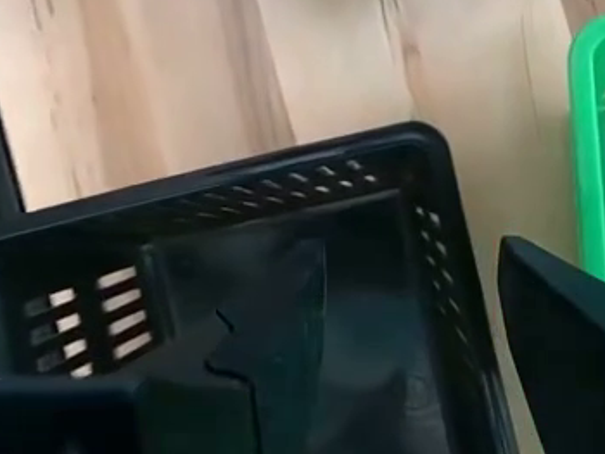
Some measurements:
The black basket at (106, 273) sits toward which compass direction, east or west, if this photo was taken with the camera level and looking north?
west
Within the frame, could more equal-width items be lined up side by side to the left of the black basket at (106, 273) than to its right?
no
